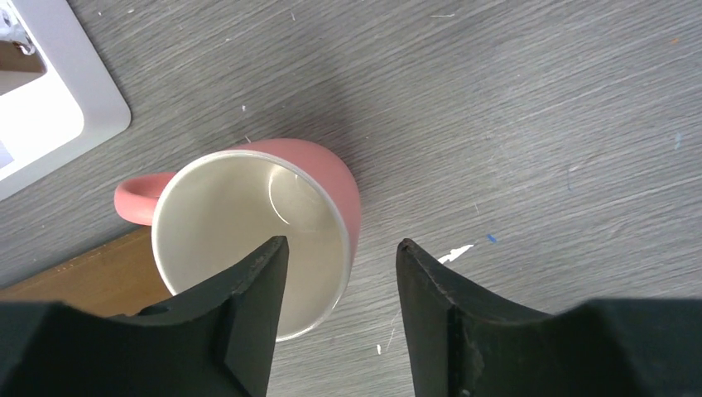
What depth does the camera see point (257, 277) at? 0.102m
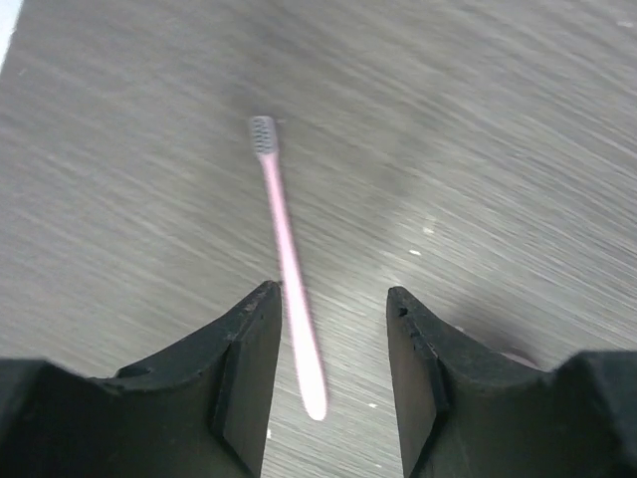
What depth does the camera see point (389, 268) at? 0.248m
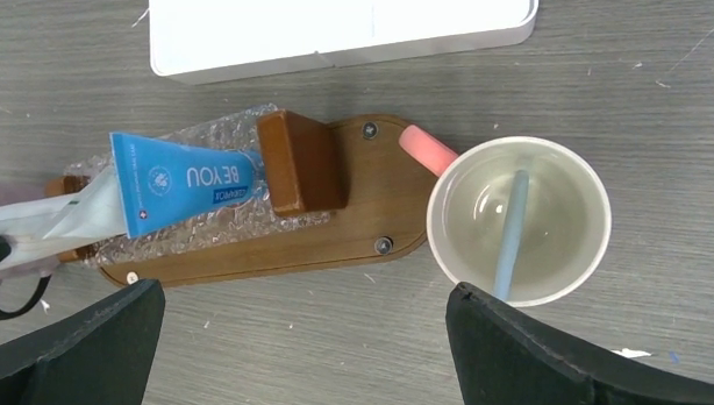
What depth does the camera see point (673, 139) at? 0.321m
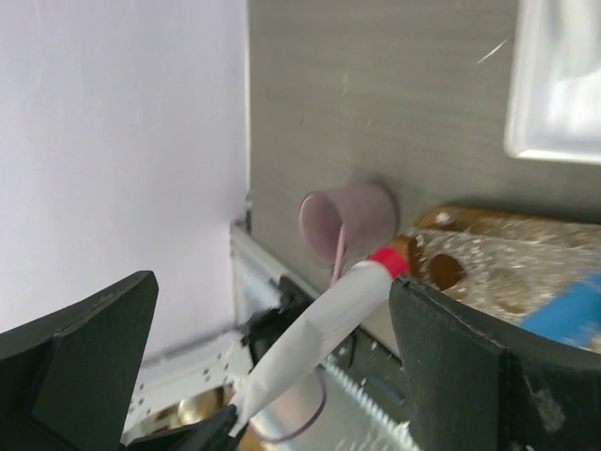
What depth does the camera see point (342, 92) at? 0.518m
